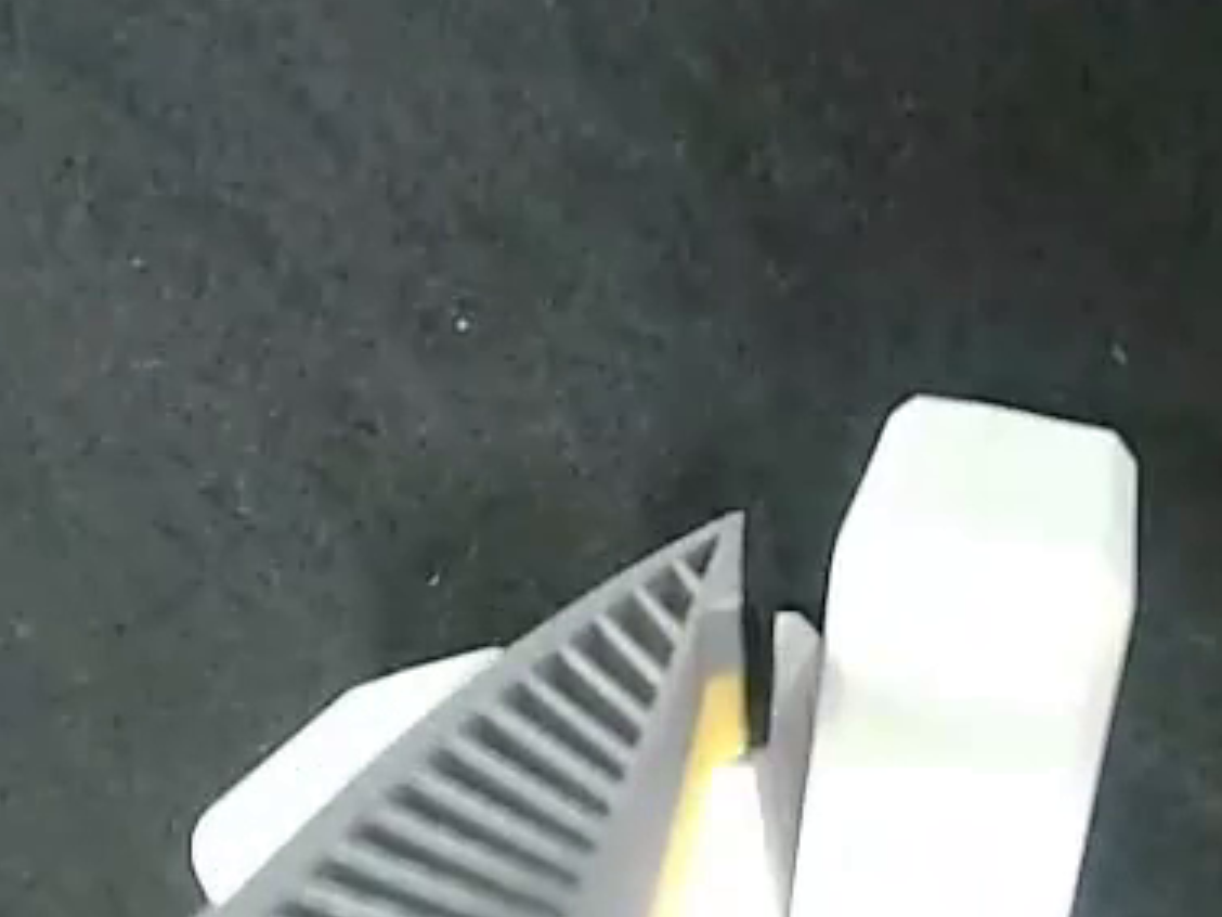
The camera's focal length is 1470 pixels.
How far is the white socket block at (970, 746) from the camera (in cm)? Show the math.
Actual size ~ 2.0 cm
Endpoints: (818, 716), (1095, 771)
Apparent size = sqrt((1095 - 818)**2 + (771 - 716)**2) = 282 px
Depth = focal length * actual size / apparent size = 1470 * 2.0 / 282 = 10.4 cm
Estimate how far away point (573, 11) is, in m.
0.136
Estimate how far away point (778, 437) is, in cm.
13.8
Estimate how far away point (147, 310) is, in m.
0.150
